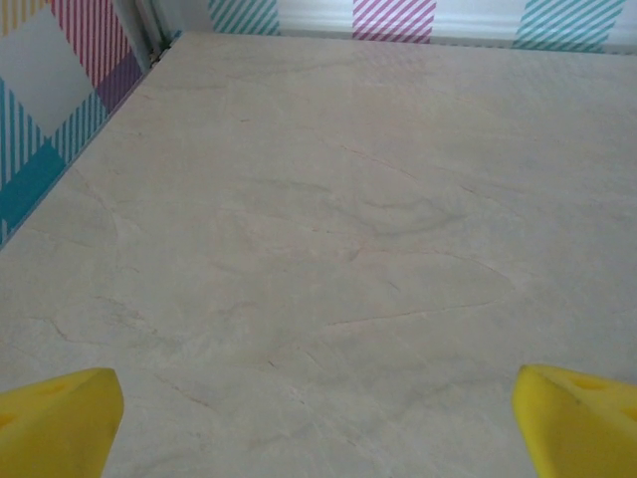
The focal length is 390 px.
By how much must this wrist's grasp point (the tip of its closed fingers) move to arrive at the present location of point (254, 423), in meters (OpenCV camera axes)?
(-0.032, 0.061, 0.112)

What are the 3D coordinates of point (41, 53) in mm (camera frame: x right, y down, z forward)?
(-254, -175, 362)

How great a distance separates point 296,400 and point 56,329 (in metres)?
0.160

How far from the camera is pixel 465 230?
0.270 meters

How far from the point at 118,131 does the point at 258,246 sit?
0.645 ft

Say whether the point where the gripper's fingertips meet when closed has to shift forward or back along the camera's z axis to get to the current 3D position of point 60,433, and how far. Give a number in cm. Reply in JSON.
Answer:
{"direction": "back", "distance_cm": 2.0}

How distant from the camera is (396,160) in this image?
0.314 metres

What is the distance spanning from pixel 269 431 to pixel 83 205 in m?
0.228

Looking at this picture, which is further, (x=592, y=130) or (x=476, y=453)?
(x=592, y=130)

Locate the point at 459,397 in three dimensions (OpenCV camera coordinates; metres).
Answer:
(0.078, 0.083, 0.206)

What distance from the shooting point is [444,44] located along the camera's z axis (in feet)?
1.420

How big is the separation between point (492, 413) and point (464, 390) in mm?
17

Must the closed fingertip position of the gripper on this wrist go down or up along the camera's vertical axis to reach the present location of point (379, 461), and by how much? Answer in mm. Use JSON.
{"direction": "down", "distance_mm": 74}

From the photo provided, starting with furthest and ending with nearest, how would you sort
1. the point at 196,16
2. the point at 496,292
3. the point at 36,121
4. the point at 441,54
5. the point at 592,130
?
the point at 196,16 → the point at 441,54 → the point at 36,121 → the point at 592,130 → the point at 496,292

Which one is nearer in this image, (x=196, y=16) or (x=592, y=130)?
(x=592, y=130)

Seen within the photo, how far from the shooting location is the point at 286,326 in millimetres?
236

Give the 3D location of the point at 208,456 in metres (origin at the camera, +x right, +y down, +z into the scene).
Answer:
(-0.053, 0.110, 0.197)

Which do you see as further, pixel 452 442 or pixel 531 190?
pixel 531 190

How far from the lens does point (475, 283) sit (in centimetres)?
24.5

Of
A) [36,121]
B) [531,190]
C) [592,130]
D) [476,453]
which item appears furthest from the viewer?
[36,121]

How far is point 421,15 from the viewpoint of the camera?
16.31 inches

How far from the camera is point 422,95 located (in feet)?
1.192

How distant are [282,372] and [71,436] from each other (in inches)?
5.98

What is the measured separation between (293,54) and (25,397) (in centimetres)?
41.7

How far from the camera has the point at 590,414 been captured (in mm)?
69

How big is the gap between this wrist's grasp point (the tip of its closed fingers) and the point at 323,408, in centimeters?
12.7

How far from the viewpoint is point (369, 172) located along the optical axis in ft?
1.010
